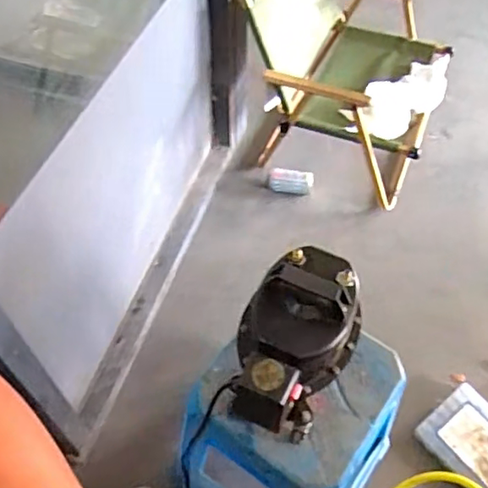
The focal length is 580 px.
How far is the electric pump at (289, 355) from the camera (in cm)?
78.4
